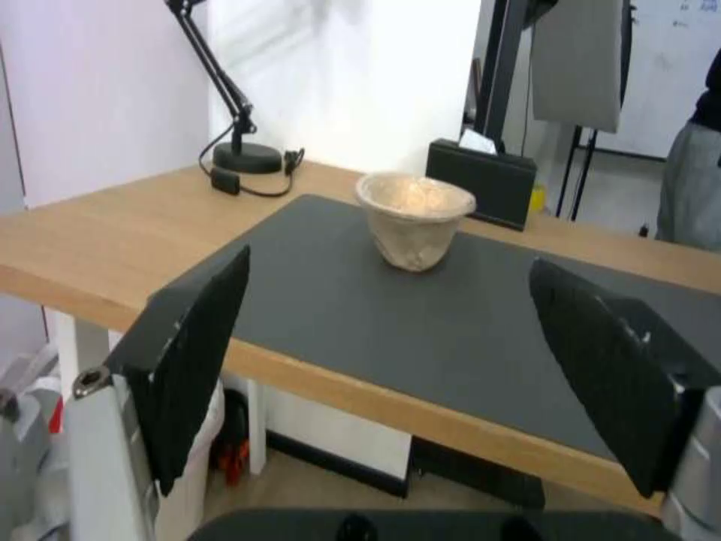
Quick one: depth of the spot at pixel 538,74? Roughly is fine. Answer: approx. 188 centimeters
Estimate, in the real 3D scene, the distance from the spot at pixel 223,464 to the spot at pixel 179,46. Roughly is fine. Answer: approx. 89 centimeters
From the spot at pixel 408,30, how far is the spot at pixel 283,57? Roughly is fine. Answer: approx. 31 centimeters
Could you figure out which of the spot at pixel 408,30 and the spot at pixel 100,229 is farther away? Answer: the spot at pixel 408,30
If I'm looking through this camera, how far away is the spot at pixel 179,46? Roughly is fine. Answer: approx. 90 centimeters
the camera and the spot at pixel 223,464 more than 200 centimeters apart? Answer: no
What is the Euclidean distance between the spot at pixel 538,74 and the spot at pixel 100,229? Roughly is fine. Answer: approx. 204 centimeters
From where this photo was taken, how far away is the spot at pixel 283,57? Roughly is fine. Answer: approx. 91 centimeters
